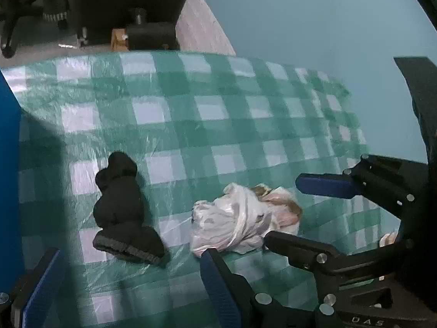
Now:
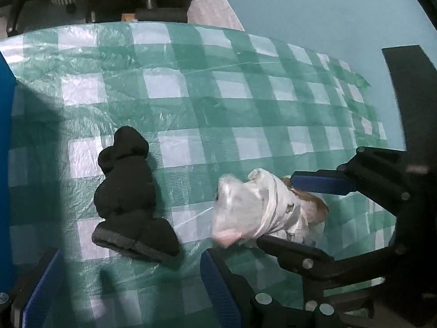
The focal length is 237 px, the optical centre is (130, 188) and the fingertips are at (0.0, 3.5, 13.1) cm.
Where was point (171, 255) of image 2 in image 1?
[158, 256]
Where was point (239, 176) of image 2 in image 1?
[216, 188]
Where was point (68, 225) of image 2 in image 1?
[72, 235]
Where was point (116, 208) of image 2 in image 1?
[112, 219]
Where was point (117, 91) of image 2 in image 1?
[109, 118]
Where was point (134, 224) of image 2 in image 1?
[127, 232]
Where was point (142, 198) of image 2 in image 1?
[133, 211]
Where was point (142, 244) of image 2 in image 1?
[134, 247]
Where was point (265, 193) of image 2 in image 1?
[236, 207]
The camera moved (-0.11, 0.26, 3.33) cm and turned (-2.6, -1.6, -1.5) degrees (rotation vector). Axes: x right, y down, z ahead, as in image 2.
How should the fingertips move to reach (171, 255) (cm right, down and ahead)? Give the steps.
Same point in image 1: (158, 256)
Lens distortion: small
With the camera's turn undone = (158, 256) rotated by (2.6, 1.6, 1.5) degrees = (163, 246)
Disparity in y = 246 - 255 = -9 px, too small to triangulate
Depth ≈ 13.9 cm
Right of the camera = (x - centre x) · depth / focal length = (171 - 130) · 13.9 / 237 = 2.4 cm
Down from the camera = (y - centre y) · depth / focal length = (255 - 188) · 13.9 / 237 = 3.9 cm
From the fingertips = (right, down, depth) - fingertips = (2.4, 3.9, 13.9) - (0.0, 3.5, 13.1) = (2.4, 0.4, 0.8) cm
If I closed now, would that point be between the fingertips? maybe
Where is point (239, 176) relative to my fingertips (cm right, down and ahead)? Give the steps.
Same point in image 1: (216, 188)
Lens distortion: too large to triangulate
Depth ≈ 18.2 cm
Right of the camera ≈ 9.0 cm
Down from the camera ≈ -1.0 cm
From the fingertips = (right, down, depth) - fingertips = (9.0, -1.0, 18.2) - (0.0, 3.5, 13.1) = (9.0, -4.5, 5.1) cm
If I closed now, would that point be between the fingertips? no
